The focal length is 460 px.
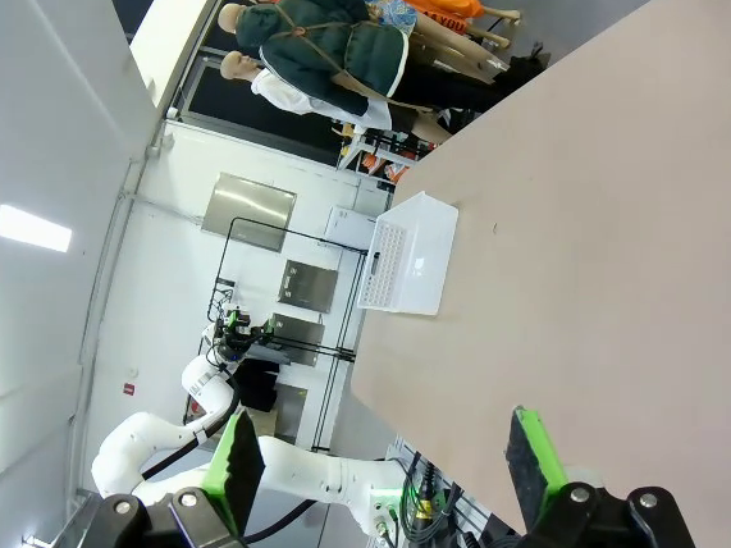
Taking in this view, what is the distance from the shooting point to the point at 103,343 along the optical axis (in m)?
3.868

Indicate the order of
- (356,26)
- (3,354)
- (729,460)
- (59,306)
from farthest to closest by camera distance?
1. (59,306)
2. (3,354)
3. (356,26)
4. (729,460)

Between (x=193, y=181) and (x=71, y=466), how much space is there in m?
3.014

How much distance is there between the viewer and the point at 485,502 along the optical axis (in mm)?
491

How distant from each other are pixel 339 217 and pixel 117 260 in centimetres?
215.8

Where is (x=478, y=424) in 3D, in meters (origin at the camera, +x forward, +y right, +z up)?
(0.560, 0.143, -0.191)

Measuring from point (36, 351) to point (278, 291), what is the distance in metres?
2.214

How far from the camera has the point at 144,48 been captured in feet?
12.854

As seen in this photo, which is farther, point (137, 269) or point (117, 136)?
point (137, 269)

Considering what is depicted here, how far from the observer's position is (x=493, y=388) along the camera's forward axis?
55.0cm

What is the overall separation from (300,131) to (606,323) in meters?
4.396

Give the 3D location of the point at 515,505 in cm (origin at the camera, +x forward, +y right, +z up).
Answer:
(43.8, 15.9, -24.6)

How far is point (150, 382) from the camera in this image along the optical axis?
12.958 feet

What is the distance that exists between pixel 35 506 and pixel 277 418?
2.388 metres

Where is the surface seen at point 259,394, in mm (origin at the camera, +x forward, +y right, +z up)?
(3964, -943, -1068)

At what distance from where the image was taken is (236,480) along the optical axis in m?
0.109

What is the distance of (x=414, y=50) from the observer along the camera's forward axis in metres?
2.176

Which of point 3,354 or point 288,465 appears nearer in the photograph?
point 288,465

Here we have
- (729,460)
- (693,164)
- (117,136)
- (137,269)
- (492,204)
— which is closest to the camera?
(729,460)

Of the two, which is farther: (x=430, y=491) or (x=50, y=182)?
(x=50, y=182)

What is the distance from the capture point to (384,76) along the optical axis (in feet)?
6.366

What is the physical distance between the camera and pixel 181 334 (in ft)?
13.274

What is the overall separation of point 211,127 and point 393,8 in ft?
8.898
